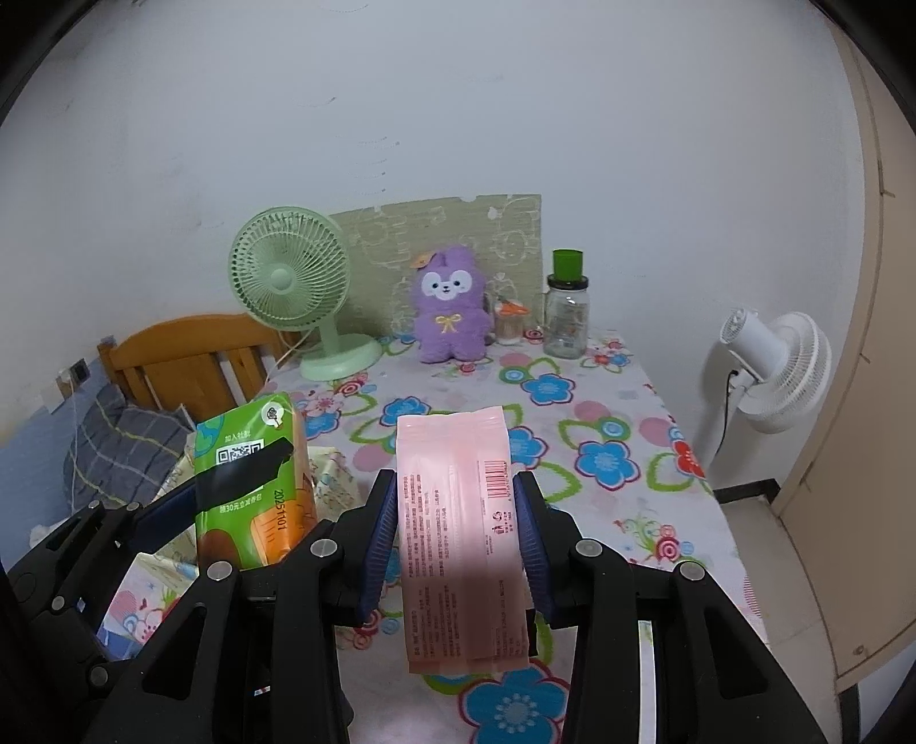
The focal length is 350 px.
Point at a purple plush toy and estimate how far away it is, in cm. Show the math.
Pixel: (453, 324)
Opposite edges: (415, 306), (482, 302)
Span in pixels = √((482 − 415)² + (306 − 302)²) = 67 px
Physical span ≈ 12.2 cm
Distance = focal length × physical span ÷ span in pixels = 350 × 12.2 ÷ 67 = 63.7 cm
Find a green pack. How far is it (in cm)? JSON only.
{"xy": [249, 530], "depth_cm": 10.7}
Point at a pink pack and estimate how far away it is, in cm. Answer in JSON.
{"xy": [462, 580], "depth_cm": 9.7}
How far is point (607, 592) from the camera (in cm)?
6.0
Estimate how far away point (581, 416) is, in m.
0.460
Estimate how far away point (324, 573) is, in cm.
6.9
